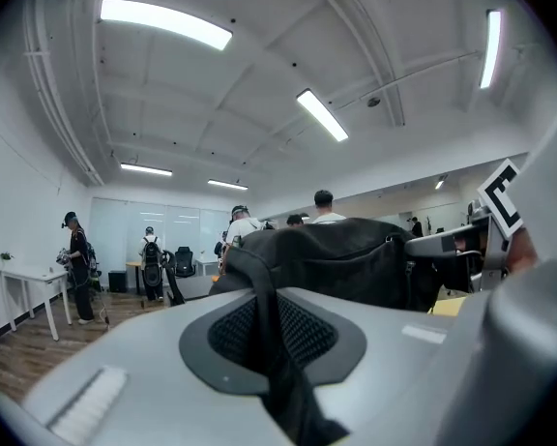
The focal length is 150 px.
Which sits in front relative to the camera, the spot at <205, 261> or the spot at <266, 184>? I'd say the spot at <205, 261>.
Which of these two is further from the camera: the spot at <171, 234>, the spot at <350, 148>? The spot at <171, 234> is further.
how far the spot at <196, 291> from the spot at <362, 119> They're about 4.17 m apart.
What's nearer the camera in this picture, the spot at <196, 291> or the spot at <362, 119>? The spot at <196, 291>, it seems.
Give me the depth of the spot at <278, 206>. It's about 4.98 m away.
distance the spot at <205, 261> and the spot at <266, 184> approx 3.46 m
